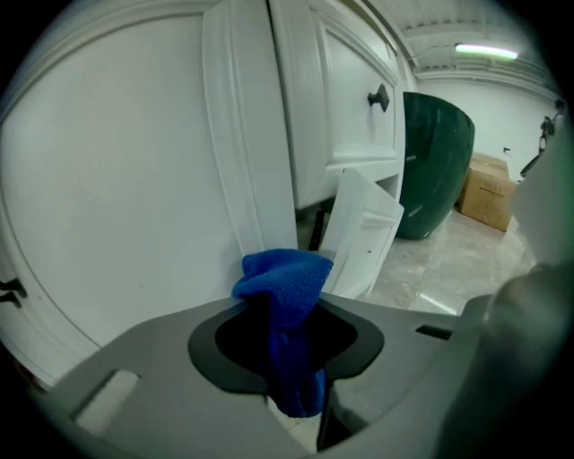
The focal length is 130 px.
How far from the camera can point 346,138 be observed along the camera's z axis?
4.57 inches

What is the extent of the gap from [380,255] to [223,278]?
1.054 ft

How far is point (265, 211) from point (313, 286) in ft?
0.202

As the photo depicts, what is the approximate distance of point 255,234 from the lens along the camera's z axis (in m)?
0.101

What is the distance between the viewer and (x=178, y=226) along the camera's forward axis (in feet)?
0.232

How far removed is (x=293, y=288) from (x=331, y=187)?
9.5cm

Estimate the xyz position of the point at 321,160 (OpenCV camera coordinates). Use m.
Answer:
(0.029, -0.057, 0.106)

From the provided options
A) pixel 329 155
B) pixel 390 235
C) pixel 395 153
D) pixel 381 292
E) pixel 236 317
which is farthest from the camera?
pixel 381 292

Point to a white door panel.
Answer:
[134, 180]

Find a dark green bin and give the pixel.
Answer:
(439, 161)

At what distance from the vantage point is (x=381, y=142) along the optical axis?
0.162 metres

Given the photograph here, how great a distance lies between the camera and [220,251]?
9.2cm

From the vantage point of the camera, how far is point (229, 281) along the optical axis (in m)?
0.104

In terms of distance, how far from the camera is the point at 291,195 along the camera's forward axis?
0.105m

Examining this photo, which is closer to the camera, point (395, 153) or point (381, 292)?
point (395, 153)

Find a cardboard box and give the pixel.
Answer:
(491, 188)

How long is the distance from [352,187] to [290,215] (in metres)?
0.060

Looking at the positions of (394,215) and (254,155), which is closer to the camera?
(254,155)

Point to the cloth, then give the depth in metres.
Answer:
[285, 285], 0.078 metres

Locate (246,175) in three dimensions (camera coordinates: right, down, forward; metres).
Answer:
(-0.026, -0.034, 0.082)

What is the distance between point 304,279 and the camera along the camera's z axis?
80 millimetres
